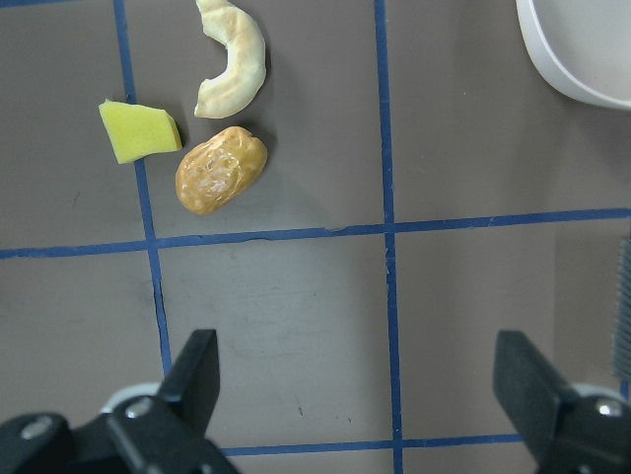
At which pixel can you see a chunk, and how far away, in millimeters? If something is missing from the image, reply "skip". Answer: x=220, y=170, 398 millimetres
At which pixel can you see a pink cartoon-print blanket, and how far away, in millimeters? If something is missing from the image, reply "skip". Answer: skip
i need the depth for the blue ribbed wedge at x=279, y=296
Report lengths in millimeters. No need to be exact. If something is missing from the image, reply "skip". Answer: skip
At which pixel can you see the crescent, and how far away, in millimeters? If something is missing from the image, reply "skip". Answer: x=232, y=61, 403 millimetres
